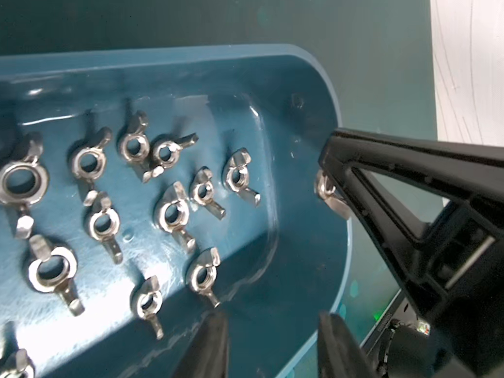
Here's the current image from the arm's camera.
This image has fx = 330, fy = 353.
Q: For alignment with the loose nuts at (18, 182), is a rightward move of the end effector required?
A: Nope
Q: What's the image-vertical offset of the loose nuts at (18, 182) from the gripper's line in the wrist camera in centimeters?
A: 1.4 centimetres up
